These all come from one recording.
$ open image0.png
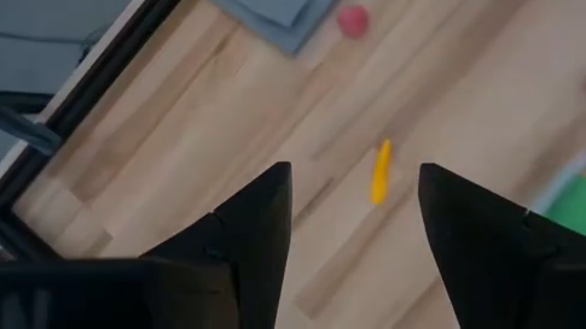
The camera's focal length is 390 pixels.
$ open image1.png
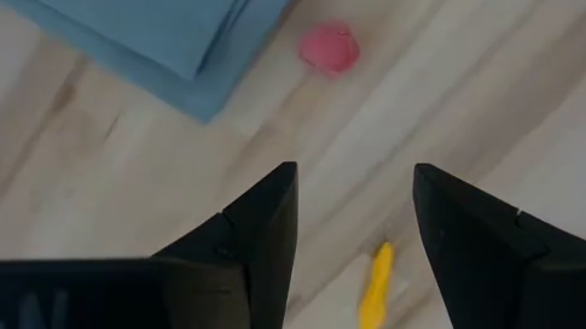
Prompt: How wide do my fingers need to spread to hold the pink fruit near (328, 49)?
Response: 26 mm

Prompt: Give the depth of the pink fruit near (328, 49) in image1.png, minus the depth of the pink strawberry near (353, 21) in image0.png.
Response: -198 mm

